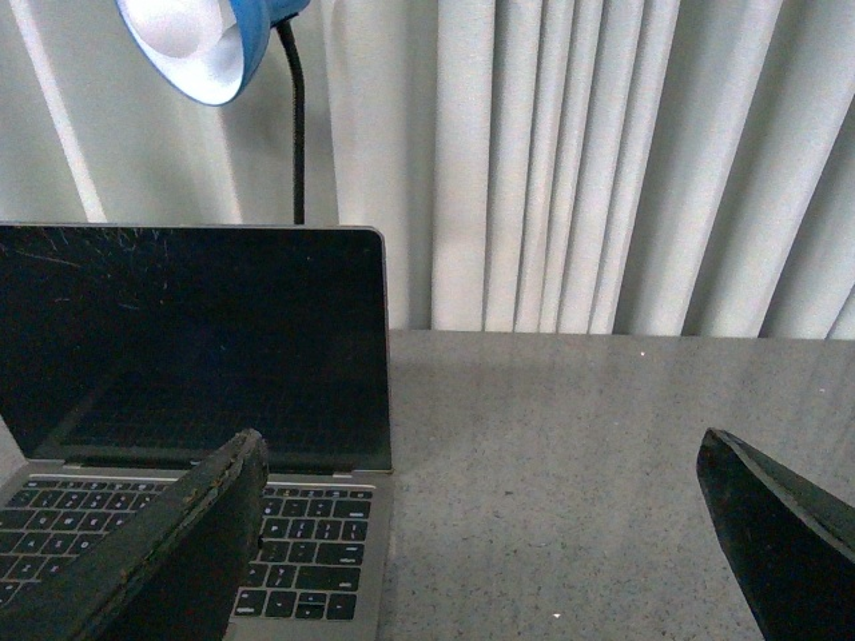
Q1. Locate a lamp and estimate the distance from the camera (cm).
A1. 201,47, 34.4 cm

